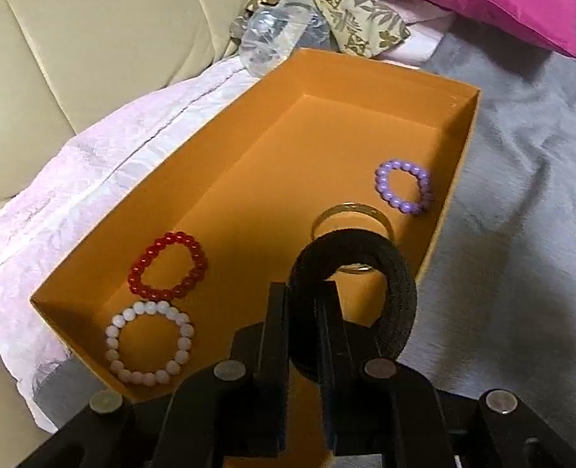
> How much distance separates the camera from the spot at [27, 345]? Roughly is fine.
It's roughly 27 centimetres from the lens.
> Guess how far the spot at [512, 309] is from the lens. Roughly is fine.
The depth is 25 centimetres.
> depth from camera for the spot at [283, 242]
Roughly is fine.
It's 30 centimetres away.
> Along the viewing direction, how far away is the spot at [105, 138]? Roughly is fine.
40 centimetres.
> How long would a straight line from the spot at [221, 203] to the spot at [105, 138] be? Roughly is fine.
My estimate is 18 centimetres.
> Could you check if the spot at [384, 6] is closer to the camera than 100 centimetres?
Yep
